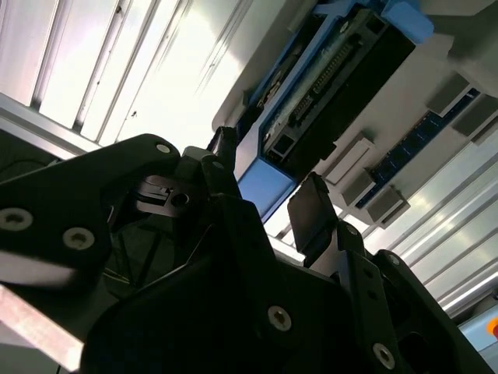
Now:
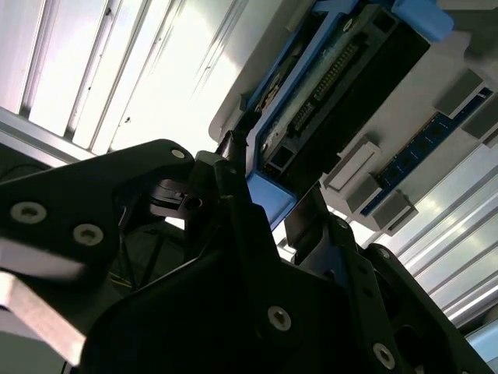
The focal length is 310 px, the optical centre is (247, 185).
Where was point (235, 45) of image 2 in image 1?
[238, 44]
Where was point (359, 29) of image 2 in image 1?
[354, 31]
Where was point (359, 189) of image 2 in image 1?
[355, 184]
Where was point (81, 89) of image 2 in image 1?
[90, 84]
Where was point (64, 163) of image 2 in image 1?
[71, 154]
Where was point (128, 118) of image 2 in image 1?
[135, 112]
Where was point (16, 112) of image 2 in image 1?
[27, 105]
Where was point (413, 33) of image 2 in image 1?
[400, 36]
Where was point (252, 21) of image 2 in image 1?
[255, 22]
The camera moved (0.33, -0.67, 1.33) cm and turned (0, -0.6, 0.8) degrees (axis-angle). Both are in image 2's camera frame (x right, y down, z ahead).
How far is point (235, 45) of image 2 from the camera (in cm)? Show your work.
In image 1: (238, 44)
Lens distortion: small
Corrected for the turn = (238, 44) rotated by (0, 0.6, -0.8) degrees = (239, 44)
Parallax in x = 239 - 235 = 4 px, too small to triangulate
Depth by eye: about 24.1 cm
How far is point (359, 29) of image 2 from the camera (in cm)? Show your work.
In image 1: (354, 31)
Lens distortion: small
Corrected for the turn = (354, 31) rotated by (0, 0.6, -0.8) degrees = (355, 29)
Parallax in x = 355 - 359 = -4 px, too small to triangulate
Depth by eye: about 9.9 cm
